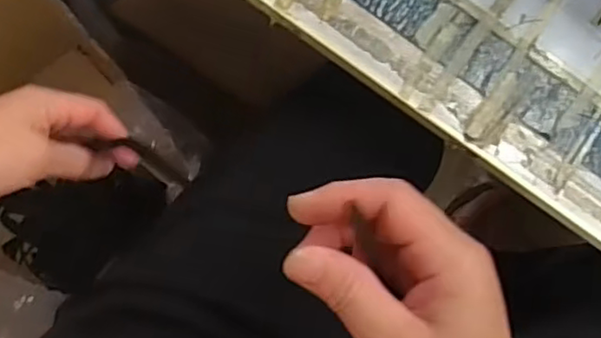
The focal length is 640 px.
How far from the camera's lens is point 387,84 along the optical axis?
16.29 inches

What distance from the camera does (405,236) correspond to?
25.2 centimetres

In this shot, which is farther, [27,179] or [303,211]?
[27,179]

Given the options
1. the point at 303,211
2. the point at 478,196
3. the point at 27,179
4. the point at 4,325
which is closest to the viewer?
the point at 303,211

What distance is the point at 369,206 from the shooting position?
10.27 inches

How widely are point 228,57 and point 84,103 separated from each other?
26.16 inches

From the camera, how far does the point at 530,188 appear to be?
408 millimetres

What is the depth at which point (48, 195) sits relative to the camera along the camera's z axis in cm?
105.6

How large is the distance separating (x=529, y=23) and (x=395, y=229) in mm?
237

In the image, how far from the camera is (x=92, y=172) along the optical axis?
43.5 cm

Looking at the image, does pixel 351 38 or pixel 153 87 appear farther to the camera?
pixel 153 87

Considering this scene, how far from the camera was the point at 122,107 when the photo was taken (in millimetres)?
668

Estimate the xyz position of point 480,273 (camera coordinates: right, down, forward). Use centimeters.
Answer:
(7.0, 4.0, 24.5)

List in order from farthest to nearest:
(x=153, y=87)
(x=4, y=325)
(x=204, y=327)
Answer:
(x=153, y=87)
(x=4, y=325)
(x=204, y=327)

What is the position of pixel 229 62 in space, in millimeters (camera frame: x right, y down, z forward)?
(-117, -176, 1084)

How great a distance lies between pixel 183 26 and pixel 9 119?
28.17 inches

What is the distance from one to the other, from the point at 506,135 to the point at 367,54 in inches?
4.11

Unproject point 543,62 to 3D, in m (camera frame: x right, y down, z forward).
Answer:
(0.159, -0.070, 0.416)

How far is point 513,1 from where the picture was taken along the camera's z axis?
1.395 feet

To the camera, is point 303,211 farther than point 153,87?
No

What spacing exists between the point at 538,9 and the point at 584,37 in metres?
0.04

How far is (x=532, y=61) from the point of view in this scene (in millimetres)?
417

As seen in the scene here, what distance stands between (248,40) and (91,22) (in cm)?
37.9
